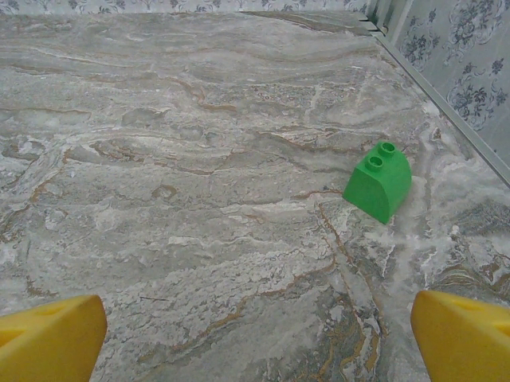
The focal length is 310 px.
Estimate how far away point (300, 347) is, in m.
0.142
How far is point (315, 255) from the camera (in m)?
0.172
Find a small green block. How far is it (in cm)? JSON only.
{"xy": [378, 187], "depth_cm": 17.3}
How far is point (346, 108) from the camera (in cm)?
26.0
